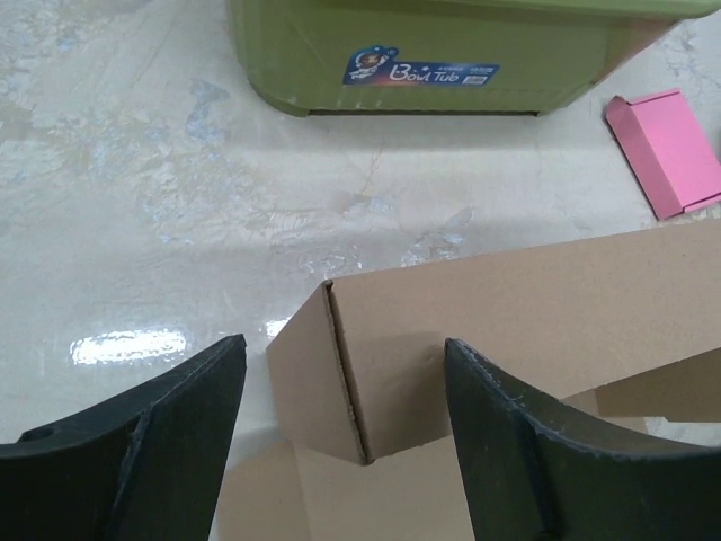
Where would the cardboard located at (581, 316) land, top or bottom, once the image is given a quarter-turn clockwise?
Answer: Bottom.
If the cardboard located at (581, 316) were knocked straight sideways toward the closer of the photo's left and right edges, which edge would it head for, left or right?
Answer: Right.
